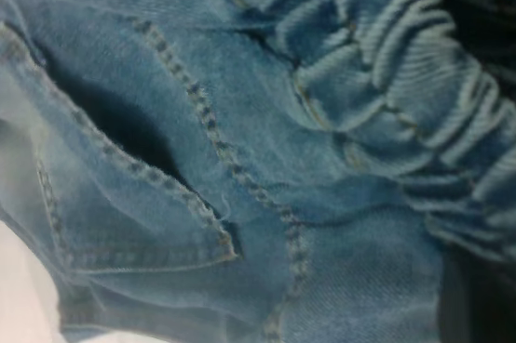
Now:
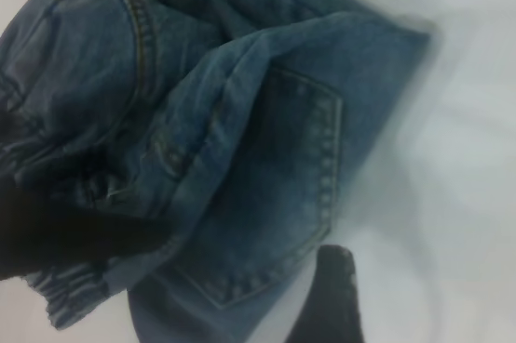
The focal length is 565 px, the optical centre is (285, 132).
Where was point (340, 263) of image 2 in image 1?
on the gripper
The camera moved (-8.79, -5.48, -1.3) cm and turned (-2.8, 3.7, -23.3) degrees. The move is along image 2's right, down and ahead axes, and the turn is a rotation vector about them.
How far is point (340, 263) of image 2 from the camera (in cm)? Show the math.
Match in image 1: it moves with the camera, so can't triangulate
Depth by eye ~ 11.5 cm
